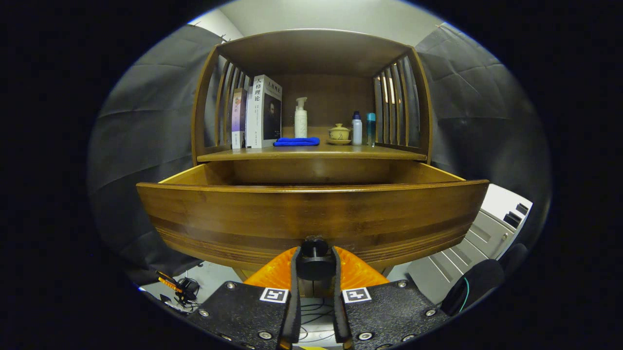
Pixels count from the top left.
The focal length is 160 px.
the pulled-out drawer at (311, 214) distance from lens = 14.4cm
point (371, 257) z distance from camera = 16.4cm
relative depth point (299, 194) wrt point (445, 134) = -64.3cm
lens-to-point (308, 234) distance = 15.1cm
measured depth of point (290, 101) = 56.8cm
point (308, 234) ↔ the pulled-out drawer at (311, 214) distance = 2.7cm
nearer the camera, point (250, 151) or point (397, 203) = point (397, 203)
